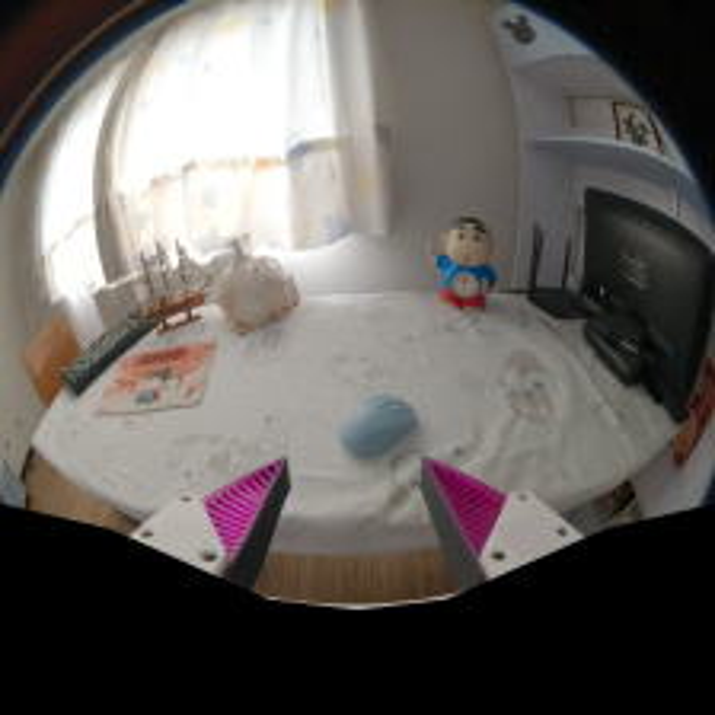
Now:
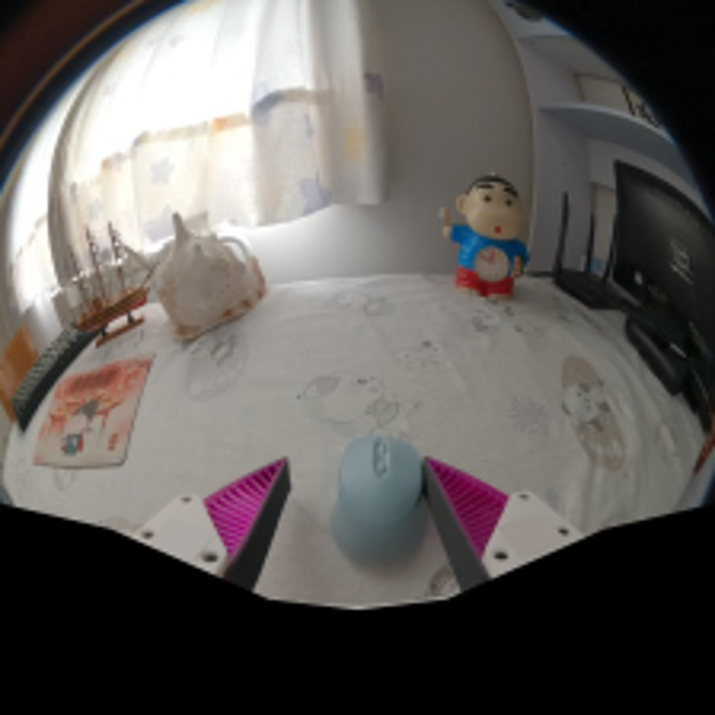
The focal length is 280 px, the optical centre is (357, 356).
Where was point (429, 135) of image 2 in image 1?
[429, 176]
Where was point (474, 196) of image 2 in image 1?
[452, 234]
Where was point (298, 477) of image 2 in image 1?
[321, 404]
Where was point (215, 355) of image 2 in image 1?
[266, 341]
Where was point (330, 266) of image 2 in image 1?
[348, 284]
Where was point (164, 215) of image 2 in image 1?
[212, 234]
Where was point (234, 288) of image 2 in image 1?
[278, 298]
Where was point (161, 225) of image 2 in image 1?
[209, 241]
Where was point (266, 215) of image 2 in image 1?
[299, 242]
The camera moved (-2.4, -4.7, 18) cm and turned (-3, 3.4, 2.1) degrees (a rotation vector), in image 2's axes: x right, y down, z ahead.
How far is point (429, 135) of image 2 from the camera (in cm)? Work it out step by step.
Match in image 1: (429, 176)
Lens distortion: too large to triangulate
Depth: about 52.7 cm
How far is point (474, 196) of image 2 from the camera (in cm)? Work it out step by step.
Match in image 1: (452, 234)
Lens distortion: too large to triangulate
Depth: about 37.0 cm
